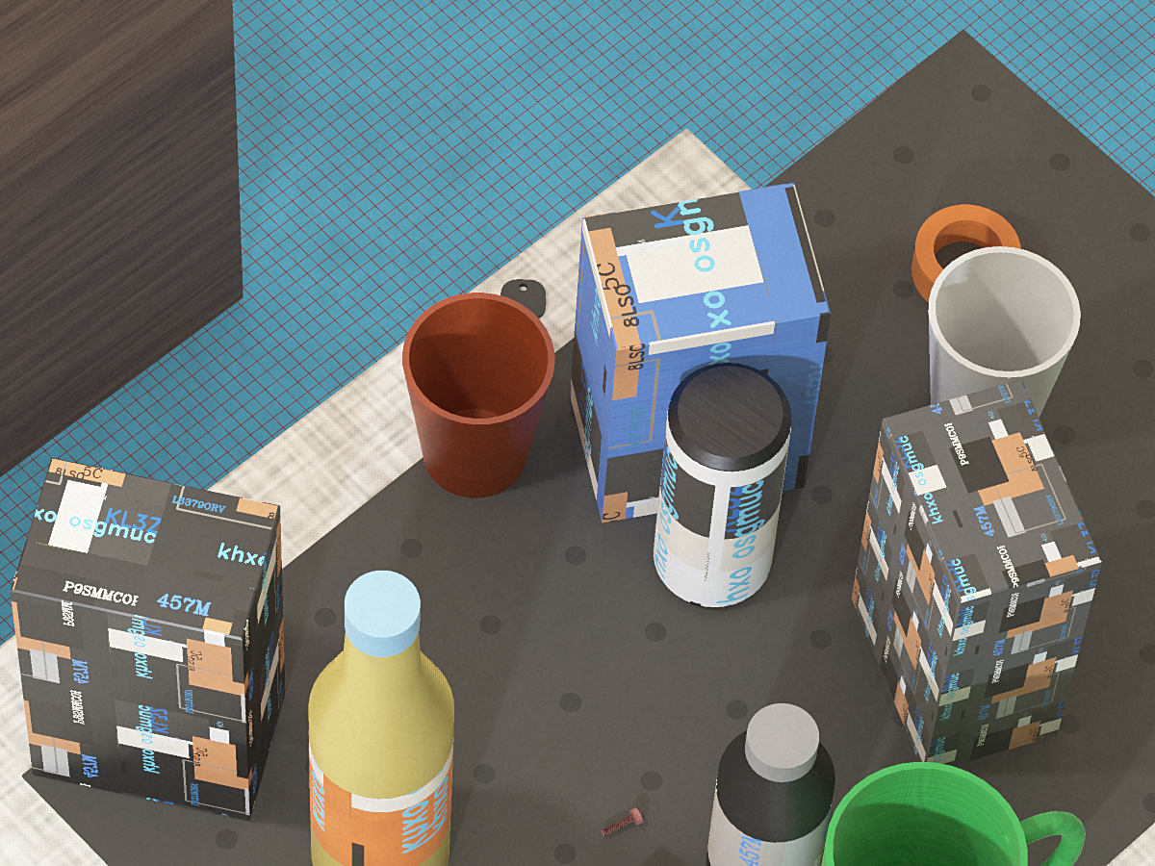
**What distance separates the cup @ 476,389 from the camera in metres?**
2.41 m

**How far is the box @ 974,574 from me, looking through this camera in metres?**
2.21 m

**Which would the camera see as farther away: the bolt @ 624,822 or the spot at pixel 398,331?**
the spot at pixel 398,331

**From the camera, how far is the bottle @ 381,738 in metres?**
2.17 m

**What's the depth to the spot at pixel 669,584 in metres?**
2.37 m

**Tell me the distance between the cup @ 476,389 and the bottle @ 381,738. [metres]**
0.28 m

**does the spot at pixel 439,769 exceed 4.9 m in distance from the camera**
no

**Calculate the distance from the spot at pixel 669,584 to the box @ 974,574. [metres]**
0.21 m

